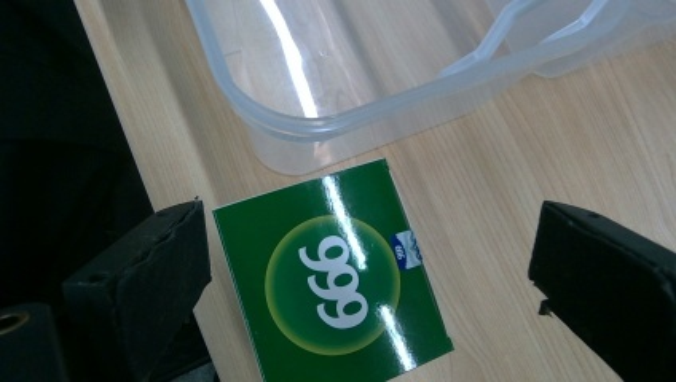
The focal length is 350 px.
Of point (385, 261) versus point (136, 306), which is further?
point (385, 261)

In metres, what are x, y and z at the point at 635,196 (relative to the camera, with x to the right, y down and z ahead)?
(0.223, 0.005, 0.258)

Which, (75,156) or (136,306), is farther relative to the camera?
(75,156)

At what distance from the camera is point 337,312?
0.447 ft

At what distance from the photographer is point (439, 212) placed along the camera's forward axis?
0.757ft

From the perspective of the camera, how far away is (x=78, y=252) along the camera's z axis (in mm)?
258

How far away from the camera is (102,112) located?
0.251 m

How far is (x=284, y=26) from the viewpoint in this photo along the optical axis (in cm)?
23.5

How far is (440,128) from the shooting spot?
242mm

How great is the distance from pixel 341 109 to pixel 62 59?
0.200m

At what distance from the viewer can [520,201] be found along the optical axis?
24.2 cm

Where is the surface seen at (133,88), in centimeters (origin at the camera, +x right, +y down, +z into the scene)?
(-12.6, -6.3, 21.2)

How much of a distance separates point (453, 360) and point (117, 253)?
0.211 m

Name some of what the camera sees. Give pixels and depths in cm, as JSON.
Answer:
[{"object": "green box", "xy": [332, 276], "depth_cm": 13.8}]

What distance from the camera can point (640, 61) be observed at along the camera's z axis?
280 millimetres

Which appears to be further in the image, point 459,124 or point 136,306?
point 459,124

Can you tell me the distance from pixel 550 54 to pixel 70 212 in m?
0.305

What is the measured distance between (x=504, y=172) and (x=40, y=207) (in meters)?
0.310
